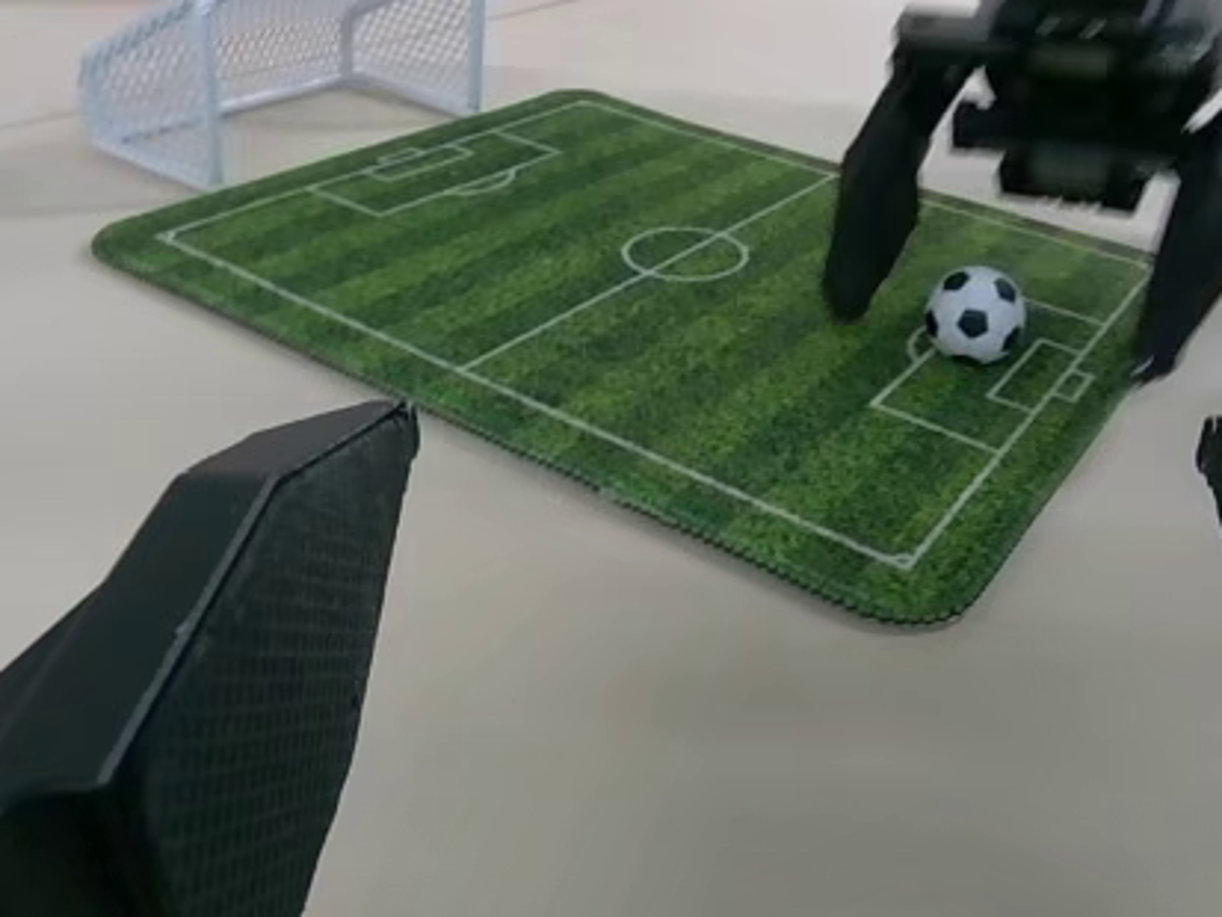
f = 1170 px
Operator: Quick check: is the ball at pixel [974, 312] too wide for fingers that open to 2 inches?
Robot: no
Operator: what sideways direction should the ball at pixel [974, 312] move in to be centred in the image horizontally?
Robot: left
